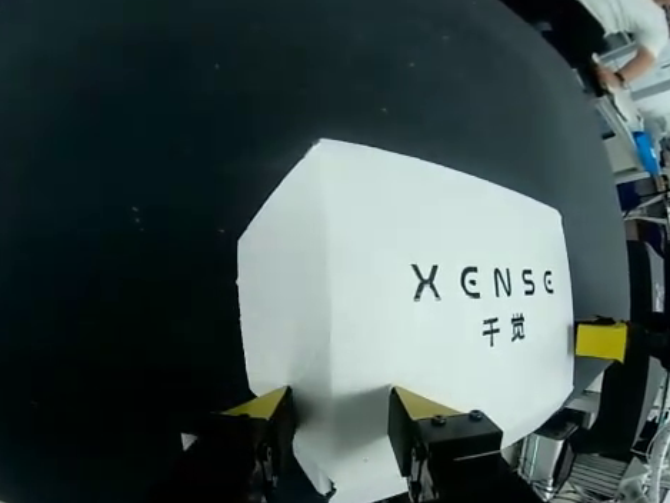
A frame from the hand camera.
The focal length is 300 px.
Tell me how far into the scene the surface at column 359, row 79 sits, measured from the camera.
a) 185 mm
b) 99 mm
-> a)
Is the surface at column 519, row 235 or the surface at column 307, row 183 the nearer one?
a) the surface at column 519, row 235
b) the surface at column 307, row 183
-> b)
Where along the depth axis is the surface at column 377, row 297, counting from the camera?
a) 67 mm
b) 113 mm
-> b)
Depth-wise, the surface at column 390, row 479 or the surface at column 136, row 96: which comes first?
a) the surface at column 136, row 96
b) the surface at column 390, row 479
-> b)
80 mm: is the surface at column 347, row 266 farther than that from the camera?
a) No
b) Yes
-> b)
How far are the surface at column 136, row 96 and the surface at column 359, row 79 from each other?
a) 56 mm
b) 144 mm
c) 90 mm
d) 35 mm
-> b)
